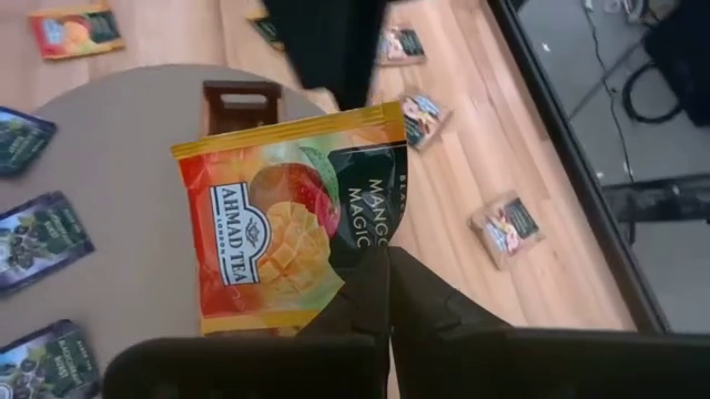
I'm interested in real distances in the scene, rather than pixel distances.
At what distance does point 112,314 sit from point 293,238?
0.269 m

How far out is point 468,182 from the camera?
0.415 metres

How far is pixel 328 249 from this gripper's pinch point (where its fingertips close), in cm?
1.8

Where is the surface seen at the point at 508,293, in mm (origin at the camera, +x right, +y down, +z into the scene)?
(164, 95, 375)

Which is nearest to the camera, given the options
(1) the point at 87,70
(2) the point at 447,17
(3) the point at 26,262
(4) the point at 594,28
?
(3) the point at 26,262

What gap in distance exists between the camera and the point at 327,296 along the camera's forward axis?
110 mm

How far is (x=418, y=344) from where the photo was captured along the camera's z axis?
70 mm

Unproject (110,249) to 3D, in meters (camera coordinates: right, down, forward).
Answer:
(-0.211, 0.042, 0.311)

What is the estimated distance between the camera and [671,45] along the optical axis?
68.87 inches

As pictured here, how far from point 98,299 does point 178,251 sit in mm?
71

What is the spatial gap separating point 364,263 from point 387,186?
0.027 metres

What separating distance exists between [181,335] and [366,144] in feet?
0.894

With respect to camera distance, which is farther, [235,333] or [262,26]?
[262,26]

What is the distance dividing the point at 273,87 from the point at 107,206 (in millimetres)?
186

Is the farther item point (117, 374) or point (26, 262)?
point (26, 262)

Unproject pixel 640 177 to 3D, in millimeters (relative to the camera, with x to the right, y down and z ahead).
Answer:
(1292, -108, 1594)

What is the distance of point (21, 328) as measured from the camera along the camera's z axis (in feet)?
0.914

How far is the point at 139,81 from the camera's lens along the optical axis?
37.4 cm

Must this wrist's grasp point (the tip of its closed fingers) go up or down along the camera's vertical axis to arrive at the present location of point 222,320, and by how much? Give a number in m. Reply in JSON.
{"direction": "down", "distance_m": 0.019}

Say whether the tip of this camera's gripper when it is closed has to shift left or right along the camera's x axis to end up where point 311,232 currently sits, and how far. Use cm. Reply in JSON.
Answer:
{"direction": "left", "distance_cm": 2.3}

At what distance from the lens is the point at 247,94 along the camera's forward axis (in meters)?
0.332

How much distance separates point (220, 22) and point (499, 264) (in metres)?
0.422

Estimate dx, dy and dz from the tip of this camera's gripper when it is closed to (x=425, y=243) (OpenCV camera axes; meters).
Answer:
(0.066, 0.025, 0.267)

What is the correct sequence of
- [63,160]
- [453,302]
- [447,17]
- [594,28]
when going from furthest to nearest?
1. [594,28]
2. [447,17]
3. [63,160]
4. [453,302]

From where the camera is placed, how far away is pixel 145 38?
0.396 meters

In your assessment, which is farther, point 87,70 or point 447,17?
point 447,17

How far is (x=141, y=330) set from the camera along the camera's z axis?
29.4 centimetres
